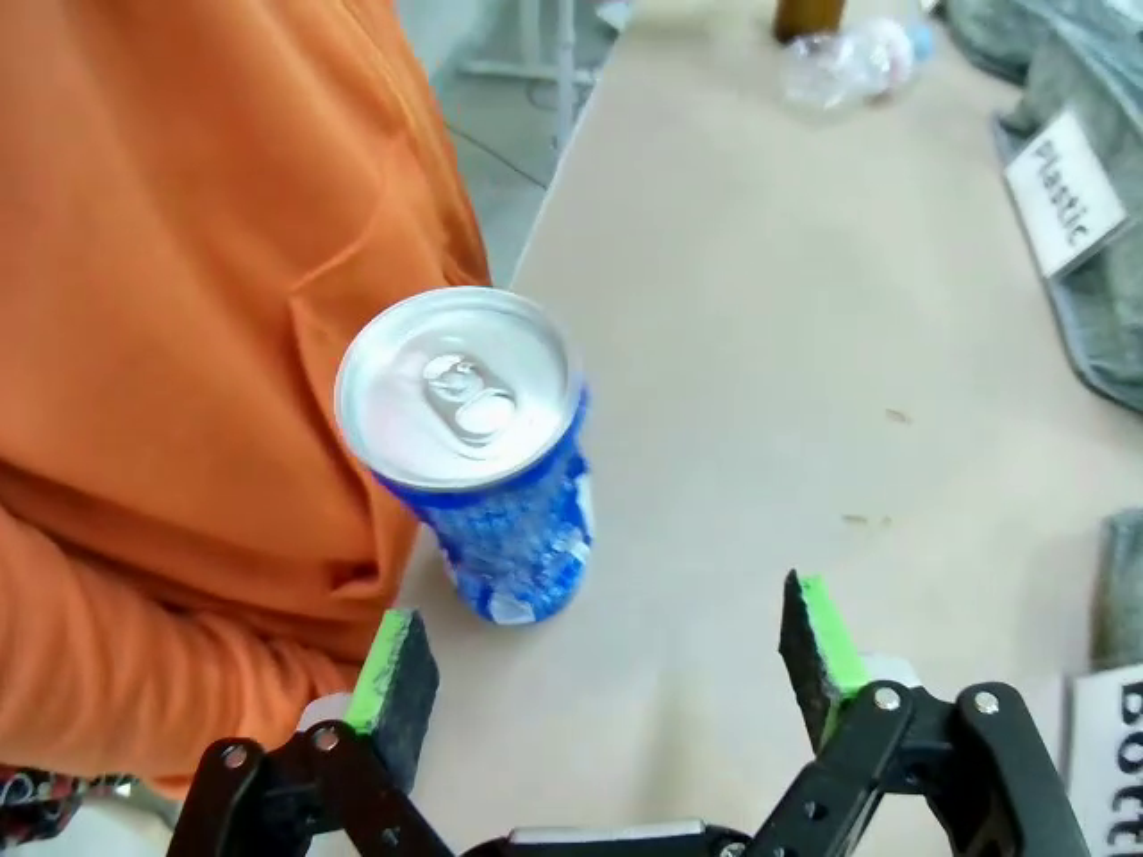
Before I do anything, I need to know how wide the can is.
4.5 centimetres
Report the depth value at the can.
12.5 centimetres
